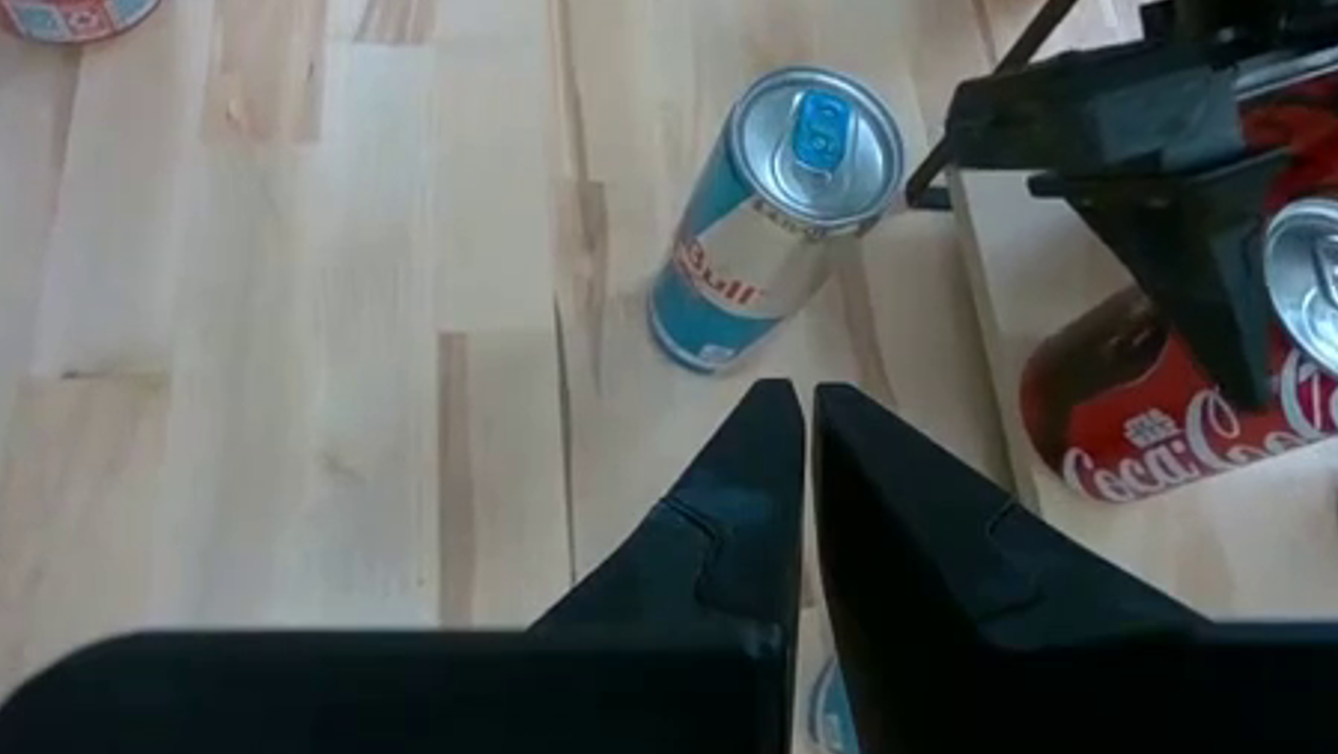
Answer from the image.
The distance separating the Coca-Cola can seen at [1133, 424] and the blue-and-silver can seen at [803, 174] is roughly 13 centimetres.
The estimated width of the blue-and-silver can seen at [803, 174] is 4 centimetres.
